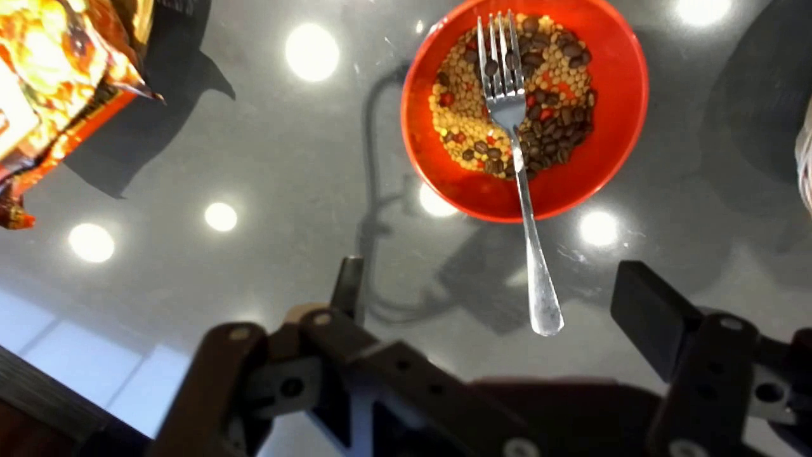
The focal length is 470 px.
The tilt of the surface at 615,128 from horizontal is 73°.
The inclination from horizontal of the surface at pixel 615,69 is 68°.
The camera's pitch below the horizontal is 64°.
